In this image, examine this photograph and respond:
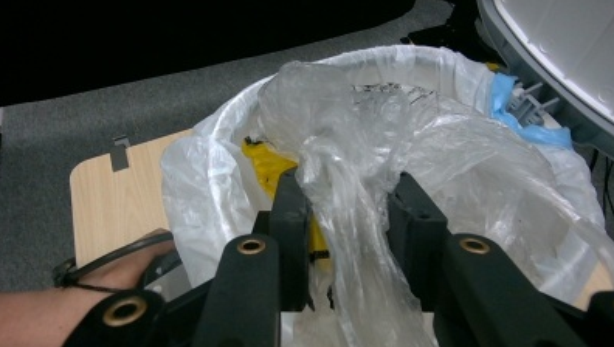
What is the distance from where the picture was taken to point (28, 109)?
132.1cm

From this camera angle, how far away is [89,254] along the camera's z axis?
0.40 m

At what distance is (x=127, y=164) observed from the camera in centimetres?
46.6

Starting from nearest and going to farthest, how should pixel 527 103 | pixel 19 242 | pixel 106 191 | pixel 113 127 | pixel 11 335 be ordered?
pixel 527 103
pixel 11 335
pixel 106 191
pixel 19 242
pixel 113 127

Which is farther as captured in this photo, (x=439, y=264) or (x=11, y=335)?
(x=11, y=335)

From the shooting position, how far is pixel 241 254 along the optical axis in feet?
0.22

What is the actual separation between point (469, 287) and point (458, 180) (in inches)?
2.31

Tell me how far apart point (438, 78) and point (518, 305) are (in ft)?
0.76

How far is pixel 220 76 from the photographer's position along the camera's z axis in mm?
1431

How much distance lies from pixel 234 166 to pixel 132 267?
138mm

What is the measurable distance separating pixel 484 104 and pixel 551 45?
4.8 cm

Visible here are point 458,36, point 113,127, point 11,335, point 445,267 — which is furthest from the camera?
point 458,36

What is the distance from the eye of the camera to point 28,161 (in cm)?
119.3

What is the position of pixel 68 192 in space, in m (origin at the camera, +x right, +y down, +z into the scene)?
(-0.794, 0.064, 1.132)

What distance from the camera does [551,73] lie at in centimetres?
20.1

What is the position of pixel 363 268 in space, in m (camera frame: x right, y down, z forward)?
(0.014, 0.024, 0.084)

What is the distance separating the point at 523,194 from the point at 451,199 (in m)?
0.03

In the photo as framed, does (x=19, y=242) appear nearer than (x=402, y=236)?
No

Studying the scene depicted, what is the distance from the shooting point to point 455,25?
1.57m

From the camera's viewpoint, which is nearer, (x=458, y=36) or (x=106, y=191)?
(x=106, y=191)

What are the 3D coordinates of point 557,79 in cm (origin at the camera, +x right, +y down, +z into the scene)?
(15.1, -5.7, 19.8)

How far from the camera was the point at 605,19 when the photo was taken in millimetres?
163

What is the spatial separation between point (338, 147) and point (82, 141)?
1425 mm
